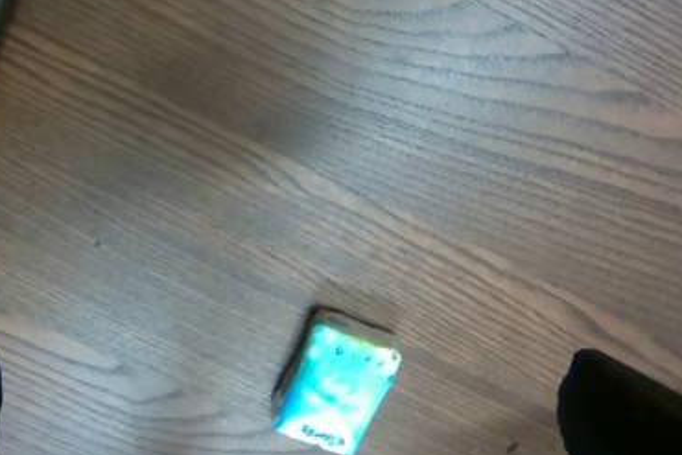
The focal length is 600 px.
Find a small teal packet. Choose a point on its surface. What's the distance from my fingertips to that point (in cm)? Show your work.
Where the fingertips would meet: pixel (267, 377), depth ≈ 9.5 cm
Small teal packet: pixel (338, 382), depth ≈ 33.8 cm
Forward = object depth − fingertip depth = 33.8 − 9.5 = 24.3 cm
Right of the fingertips ≈ 3.7 cm
Down from the fingertips ≈ 8.9 cm
Straight-line distance = √(forward² + right² + down²) = √(24.3² + 3.7² + 8.9²) = 26.1 cm
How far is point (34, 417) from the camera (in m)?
0.378
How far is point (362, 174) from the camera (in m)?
0.340
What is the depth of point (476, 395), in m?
0.371
